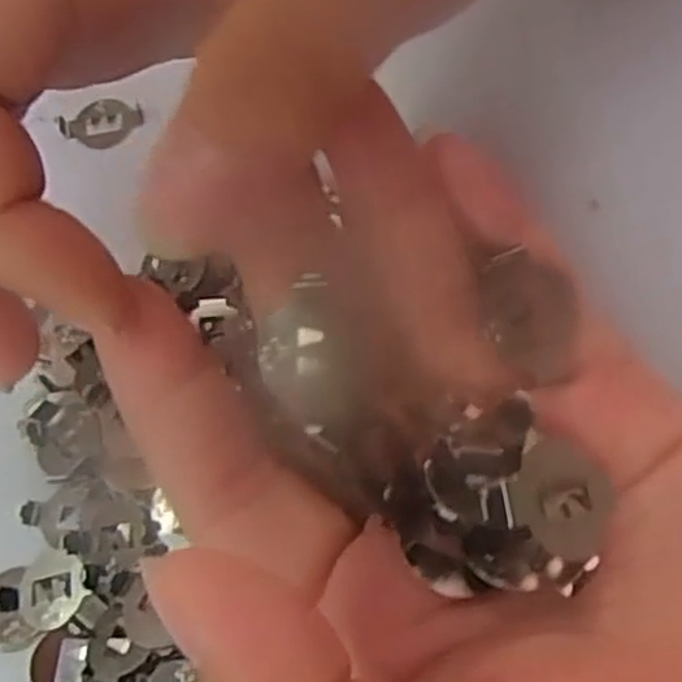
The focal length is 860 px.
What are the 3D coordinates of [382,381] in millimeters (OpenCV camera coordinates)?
(7, 6, 131)

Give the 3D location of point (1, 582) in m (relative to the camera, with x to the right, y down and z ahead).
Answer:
(-0.076, 0.054, 0.202)

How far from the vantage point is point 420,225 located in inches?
5.23

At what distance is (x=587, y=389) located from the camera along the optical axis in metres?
0.133

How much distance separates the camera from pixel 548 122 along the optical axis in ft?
0.710

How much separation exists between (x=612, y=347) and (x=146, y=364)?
7.4cm

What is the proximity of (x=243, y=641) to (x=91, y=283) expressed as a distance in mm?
55

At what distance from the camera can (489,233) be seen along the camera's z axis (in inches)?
5.37

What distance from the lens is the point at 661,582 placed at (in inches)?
4.39

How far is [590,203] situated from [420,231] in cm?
10.2

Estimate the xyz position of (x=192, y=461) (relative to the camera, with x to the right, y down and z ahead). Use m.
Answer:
(-0.022, 0.018, 0.132)

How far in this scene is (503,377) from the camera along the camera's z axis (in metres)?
0.133

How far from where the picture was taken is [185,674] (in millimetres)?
176

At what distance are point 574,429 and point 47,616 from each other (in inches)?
5.00

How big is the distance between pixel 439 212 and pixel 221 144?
1.49 inches

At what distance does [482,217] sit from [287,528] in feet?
0.187

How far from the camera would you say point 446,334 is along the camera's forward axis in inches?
5.26

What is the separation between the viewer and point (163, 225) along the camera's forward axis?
4.52 inches
